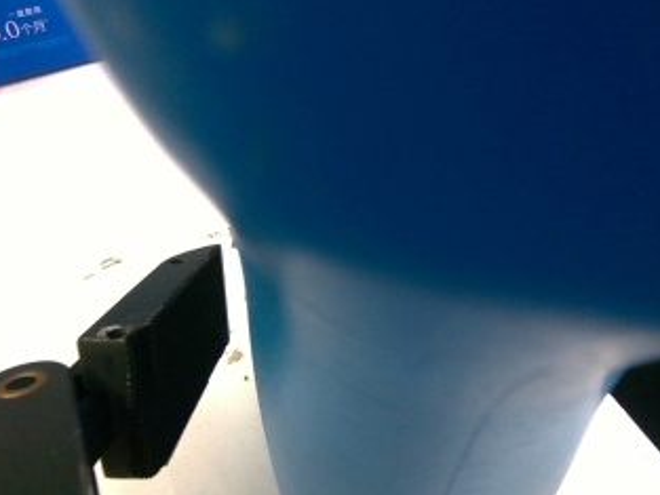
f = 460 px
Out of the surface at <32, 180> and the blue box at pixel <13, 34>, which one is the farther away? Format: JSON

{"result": "blue box at pixel <13, 34>"}

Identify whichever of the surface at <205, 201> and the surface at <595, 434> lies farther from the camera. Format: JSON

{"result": "surface at <205, 201>"}

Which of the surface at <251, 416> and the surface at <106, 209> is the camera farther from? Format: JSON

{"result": "surface at <106, 209>"}

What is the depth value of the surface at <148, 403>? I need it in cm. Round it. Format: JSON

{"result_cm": 7}

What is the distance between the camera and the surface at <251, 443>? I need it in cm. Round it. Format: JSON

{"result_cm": 15}

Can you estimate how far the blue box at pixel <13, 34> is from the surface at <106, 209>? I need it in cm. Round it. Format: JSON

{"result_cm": 15}

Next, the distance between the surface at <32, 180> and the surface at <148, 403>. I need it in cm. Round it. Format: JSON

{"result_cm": 22}

